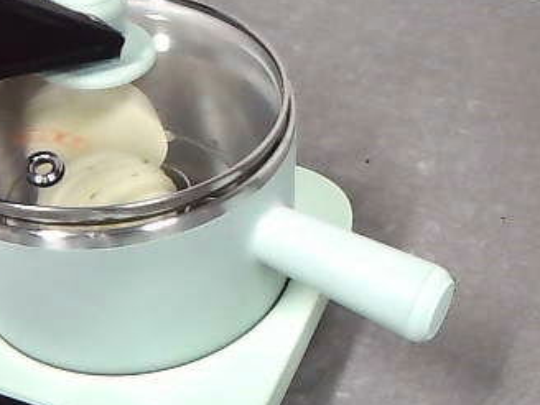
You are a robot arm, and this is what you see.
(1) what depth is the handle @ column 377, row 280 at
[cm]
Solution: 28.5 centimeters.
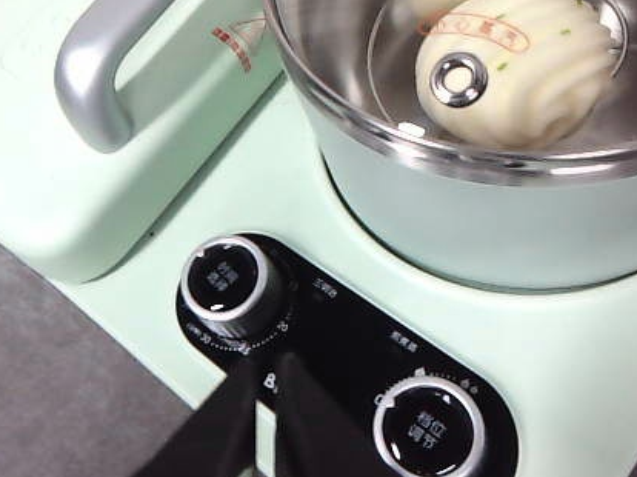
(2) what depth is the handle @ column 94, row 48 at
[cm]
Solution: 24.0 centimeters.
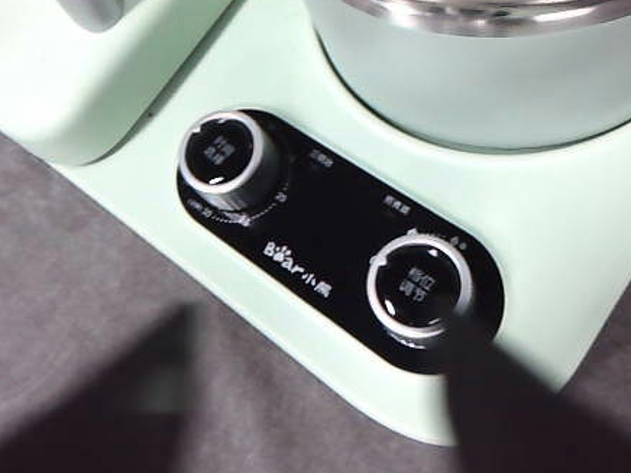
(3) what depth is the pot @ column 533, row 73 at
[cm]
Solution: 17.6 centimeters.
